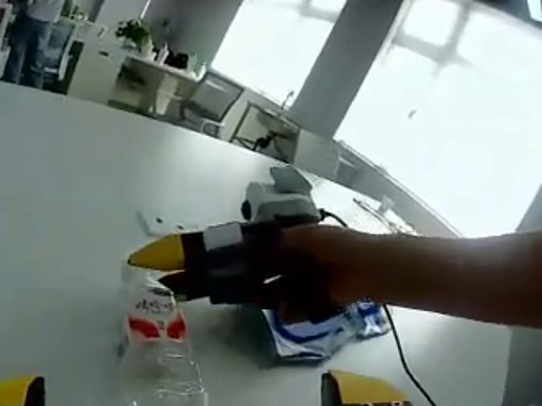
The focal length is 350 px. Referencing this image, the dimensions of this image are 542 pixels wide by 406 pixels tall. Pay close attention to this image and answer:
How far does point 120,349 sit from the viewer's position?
0.820 feet

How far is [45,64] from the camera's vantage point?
2.045 metres

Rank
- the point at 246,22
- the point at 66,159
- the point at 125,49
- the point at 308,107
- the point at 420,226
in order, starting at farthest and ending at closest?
1. the point at 246,22
2. the point at 308,107
3. the point at 125,49
4. the point at 420,226
5. the point at 66,159

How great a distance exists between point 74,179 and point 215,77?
2.599 meters

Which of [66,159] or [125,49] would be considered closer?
[66,159]

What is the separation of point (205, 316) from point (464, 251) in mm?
275

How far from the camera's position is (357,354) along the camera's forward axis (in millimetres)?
460

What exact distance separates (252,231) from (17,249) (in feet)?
0.764

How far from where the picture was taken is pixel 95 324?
25.6 cm

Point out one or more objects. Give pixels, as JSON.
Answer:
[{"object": "clear water bottle", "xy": [156, 347]}, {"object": "black cable", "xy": [424, 387]}]

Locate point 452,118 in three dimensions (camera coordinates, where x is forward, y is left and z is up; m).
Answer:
(2.385, -1.460, 0.659)

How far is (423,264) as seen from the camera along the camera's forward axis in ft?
0.949

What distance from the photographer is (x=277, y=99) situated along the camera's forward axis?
3.612m

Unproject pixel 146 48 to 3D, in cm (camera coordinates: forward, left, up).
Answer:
(294.1, 111.6, 152.6)

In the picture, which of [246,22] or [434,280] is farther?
[246,22]

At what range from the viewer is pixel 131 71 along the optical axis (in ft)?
16.209

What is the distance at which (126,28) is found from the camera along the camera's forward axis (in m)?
3.022

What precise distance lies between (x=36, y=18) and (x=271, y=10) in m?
2.828
